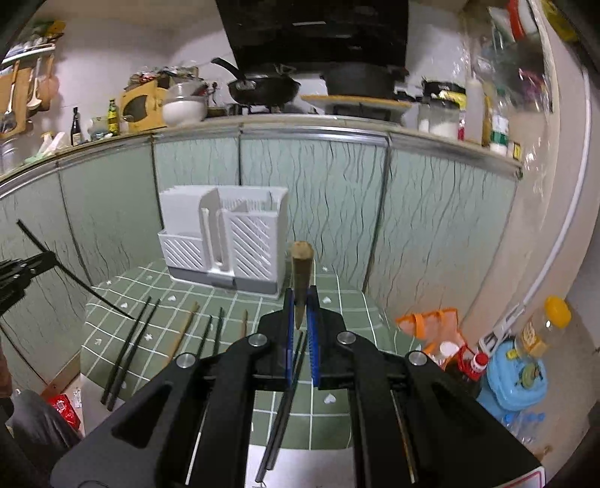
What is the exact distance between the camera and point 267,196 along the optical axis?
0.410 m

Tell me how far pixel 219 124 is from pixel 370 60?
0.781 meters

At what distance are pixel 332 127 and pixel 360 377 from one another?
62.9 centimetres

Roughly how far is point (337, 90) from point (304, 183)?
423 millimetres

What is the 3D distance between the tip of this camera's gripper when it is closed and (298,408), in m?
0.201

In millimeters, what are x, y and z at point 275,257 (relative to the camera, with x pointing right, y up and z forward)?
(-35, -29, 372)

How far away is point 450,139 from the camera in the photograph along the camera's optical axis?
480mm

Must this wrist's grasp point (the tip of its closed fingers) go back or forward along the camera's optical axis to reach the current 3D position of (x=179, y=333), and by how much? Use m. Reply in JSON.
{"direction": "forward", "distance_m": 0.184}

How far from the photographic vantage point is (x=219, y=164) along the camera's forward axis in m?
0.727

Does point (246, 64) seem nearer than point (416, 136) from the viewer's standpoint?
No

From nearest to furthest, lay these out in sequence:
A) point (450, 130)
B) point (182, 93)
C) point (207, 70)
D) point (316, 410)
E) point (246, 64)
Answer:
point (316, 410)
point (450, 130)
point (182, 93)
point (246, 64)
point (207, 70)

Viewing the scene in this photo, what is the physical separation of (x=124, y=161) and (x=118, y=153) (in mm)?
46

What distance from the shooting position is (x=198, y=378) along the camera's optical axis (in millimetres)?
62

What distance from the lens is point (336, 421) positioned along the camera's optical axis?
0.213m

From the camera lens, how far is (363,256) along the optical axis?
711 millimetres

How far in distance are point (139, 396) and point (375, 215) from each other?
669mm

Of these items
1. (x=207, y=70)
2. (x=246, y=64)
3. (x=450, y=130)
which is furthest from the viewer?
(x=207, y=70)

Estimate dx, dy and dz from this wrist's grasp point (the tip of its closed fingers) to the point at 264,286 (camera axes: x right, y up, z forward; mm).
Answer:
(-59, -48, 275)

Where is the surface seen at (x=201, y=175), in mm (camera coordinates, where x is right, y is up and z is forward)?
(-352, 235, 769)

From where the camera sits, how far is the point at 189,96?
0.673 metres

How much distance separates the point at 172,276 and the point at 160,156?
0.632 m

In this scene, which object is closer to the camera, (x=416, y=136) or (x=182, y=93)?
(x=416, y=136)

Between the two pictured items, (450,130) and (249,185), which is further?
(249,185)

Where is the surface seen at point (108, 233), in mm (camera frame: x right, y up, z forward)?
(-723, 25, 661)

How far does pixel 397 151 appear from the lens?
53.6cm

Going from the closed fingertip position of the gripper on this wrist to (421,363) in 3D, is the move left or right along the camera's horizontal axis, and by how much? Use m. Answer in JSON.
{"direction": "right", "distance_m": 0.041}

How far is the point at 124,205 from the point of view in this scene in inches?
28.38
